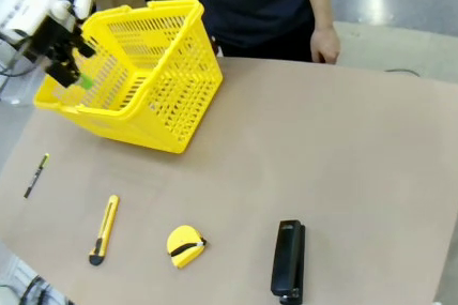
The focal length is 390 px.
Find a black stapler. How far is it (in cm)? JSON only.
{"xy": [288, 261], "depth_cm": 52.6}
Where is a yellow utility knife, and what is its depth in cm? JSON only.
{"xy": [98, 253], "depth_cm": 68.5}
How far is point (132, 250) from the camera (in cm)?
67.4
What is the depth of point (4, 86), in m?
2.987
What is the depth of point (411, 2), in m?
1.904
